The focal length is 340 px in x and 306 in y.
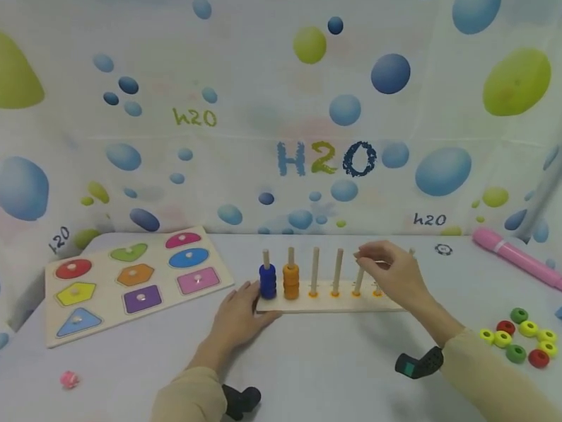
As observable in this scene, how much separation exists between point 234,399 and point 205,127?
0.50m

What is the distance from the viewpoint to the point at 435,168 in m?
0.68

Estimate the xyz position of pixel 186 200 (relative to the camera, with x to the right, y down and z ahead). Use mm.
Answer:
(-200, -23, 768)

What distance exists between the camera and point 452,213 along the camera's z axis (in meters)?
0.75

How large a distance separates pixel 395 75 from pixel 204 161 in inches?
15.80

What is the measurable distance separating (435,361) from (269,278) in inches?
11.88

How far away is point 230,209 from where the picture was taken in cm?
77.9

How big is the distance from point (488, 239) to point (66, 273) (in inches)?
34.41

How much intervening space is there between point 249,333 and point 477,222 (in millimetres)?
596

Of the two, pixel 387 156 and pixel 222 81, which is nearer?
pixel 222 81

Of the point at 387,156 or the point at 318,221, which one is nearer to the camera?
the point at 387,156

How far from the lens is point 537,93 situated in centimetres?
56.9

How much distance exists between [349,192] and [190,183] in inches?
13.27

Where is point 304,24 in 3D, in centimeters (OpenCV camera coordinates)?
(3.7, -31.4, 53.0)

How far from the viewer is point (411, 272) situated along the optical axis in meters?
0.45

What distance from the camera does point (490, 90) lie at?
576 millimetres

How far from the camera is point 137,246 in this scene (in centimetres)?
76.4

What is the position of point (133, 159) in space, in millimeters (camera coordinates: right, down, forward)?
(-272, -107, 690)

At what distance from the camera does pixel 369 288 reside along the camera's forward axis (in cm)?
63.4

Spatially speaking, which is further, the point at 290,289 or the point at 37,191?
the point at 37,191

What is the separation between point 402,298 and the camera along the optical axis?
43.5 cm
